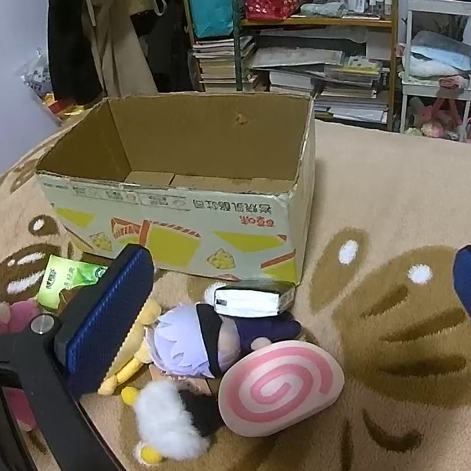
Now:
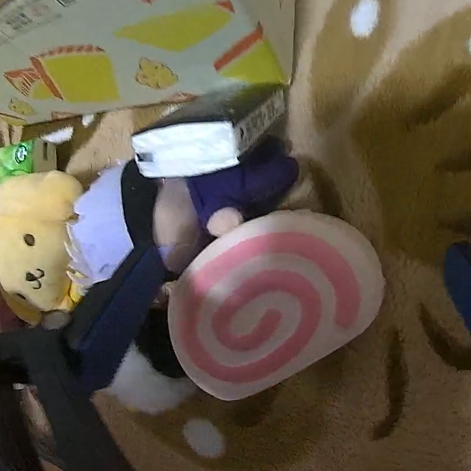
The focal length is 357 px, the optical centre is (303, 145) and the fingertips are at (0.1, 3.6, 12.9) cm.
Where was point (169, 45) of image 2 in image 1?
[241, 247]
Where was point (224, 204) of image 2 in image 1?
[259, 337]
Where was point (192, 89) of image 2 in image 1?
[238, 275]
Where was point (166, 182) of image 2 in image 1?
[226, 319]
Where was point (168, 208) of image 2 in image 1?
[227, 332]
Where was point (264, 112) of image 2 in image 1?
[287, 295]
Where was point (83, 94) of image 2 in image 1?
[163, 255]
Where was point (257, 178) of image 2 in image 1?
[280, 327]
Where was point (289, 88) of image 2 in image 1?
[297, 287]
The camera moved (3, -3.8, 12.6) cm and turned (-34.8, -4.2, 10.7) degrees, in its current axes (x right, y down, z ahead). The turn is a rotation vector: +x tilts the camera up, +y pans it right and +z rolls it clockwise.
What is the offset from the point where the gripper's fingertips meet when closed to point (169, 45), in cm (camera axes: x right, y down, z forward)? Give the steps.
Same point in image 1: (241, 247)
Lens distortion: too large to triangulate
Depth: about 14.3 cm
Right of the camera: about -5.8 cm
Down from the camera: about -4.4 cm
From the fingertips = (right, down, depth) - fingertips = (-5.8, -4.4, 14.3) - (0.1, 3.6, 12.9) = (-5.9, -8.0, 1.4) cm
Between the fingers? no
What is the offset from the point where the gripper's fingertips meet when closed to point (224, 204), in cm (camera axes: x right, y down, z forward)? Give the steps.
Same point in image 1: (259, 337)
Lens distortion: too large to triangulate
Depth: about 13.8 cm
Right of the camera = (x - centre x) * depth / focal length = (224 - 303) * 13.8 / 357 = -3.1 cm
Down from the camera = (y - centre y) * depth / focal length = (204 - 145) * 13.8 / 357 = 2.3 cm
From the fingertips = (right, down, depth) - fingertips = (-3.1, 2.3, 13.8) - (0.1, 3.6, 12.9) = (-3.2, -1.3, 0.9) cm
Between the fingers? maybe
